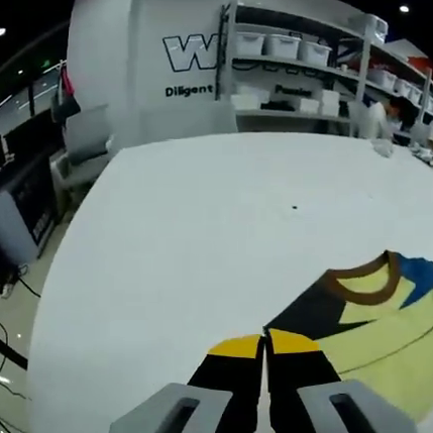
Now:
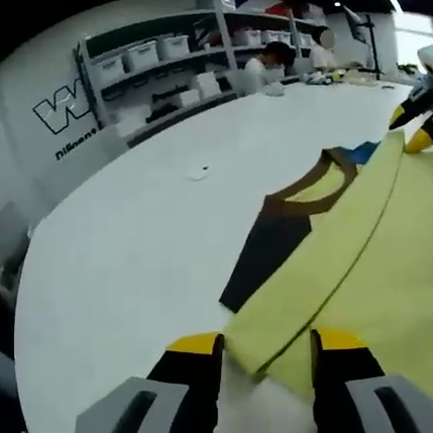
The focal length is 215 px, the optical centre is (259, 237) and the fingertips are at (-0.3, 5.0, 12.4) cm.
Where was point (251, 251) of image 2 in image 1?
[287, 316]
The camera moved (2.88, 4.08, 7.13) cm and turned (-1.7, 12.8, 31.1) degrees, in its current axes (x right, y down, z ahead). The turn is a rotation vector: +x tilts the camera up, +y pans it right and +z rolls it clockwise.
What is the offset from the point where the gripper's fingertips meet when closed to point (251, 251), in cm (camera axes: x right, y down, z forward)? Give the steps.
Match in image 1: (287, 316)
Lens distortion: too large to triangulate
Depth ≈ 18.2 cm
Right of the camera = (x − centre x) × depth ÷ focal length = (251 − 259) × 18.2 ÷ 215 = -0.7 cm
Down from the camera = (y − centre y) × depth ÷ focal length = (251 − 237) × 18.2 ÷ 215 = 1.2 cm
Offset = (right, down, depth) − fingertips = (-0.7, 1.2, 18.2) − (-0.3, 5.0, 12.4) = (-0.4, -3.8, 5.8) cm
Between the fingers? no
